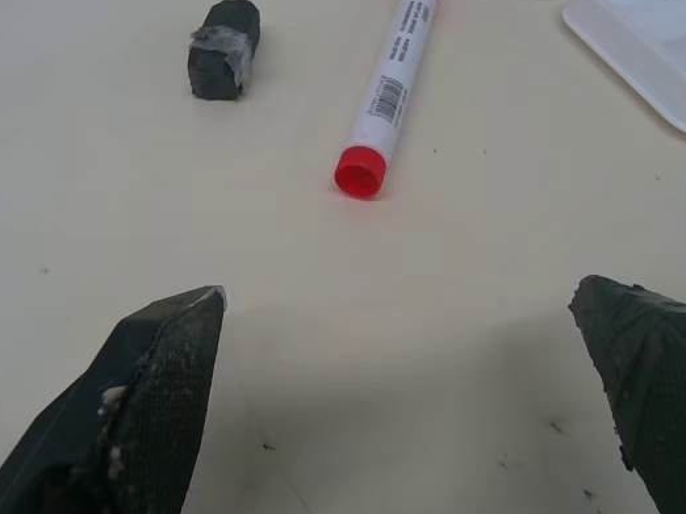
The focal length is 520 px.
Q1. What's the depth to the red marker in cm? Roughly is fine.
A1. 17 cm

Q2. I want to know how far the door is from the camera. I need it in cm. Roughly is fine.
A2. door not visible

